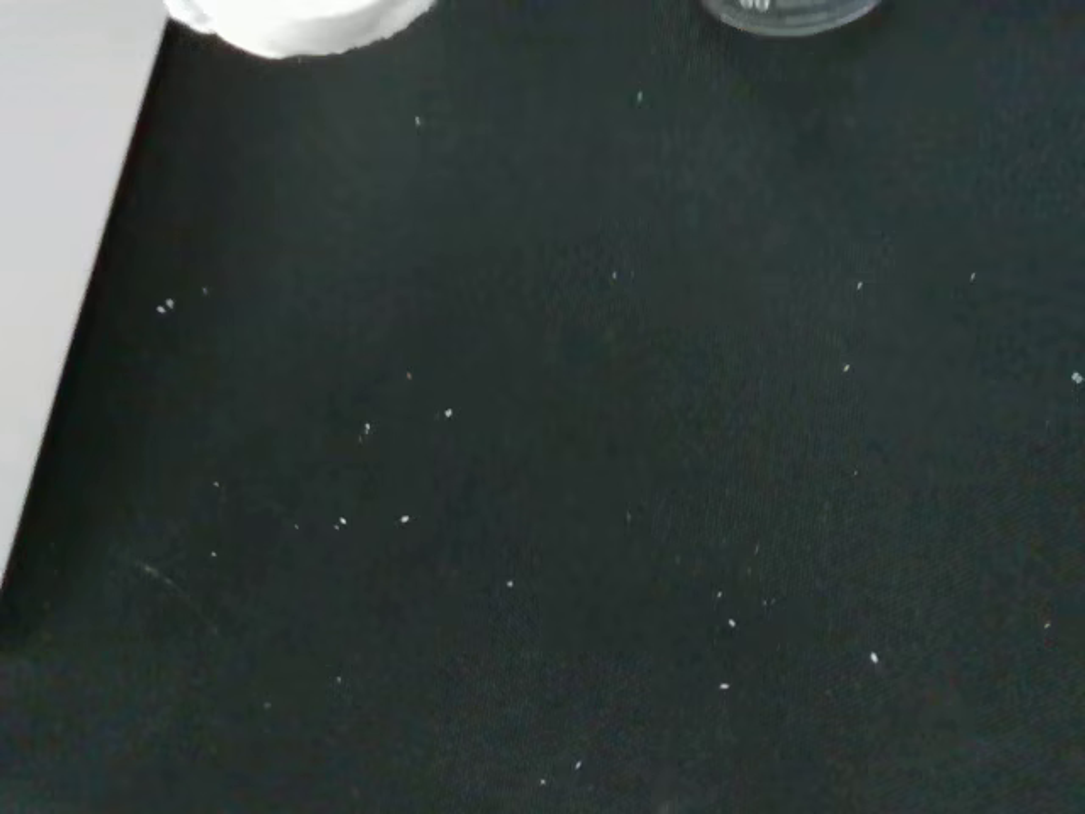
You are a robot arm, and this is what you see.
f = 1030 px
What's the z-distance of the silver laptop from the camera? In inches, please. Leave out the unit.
8.0
